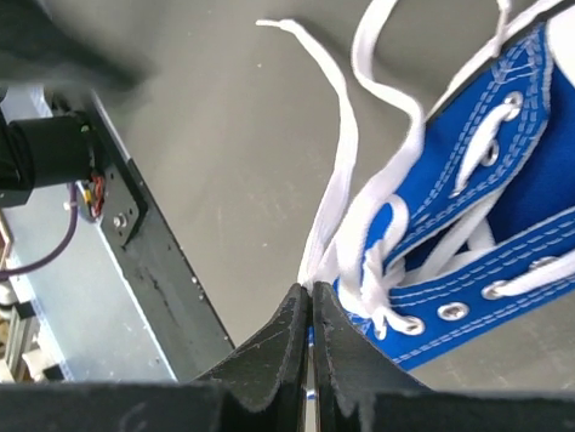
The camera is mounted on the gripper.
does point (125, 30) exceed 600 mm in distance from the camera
no
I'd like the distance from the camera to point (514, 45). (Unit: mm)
149
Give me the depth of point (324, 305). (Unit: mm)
119
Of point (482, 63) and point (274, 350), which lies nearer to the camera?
point (274, 350)
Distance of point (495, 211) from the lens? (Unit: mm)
158
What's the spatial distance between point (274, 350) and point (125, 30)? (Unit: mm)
368
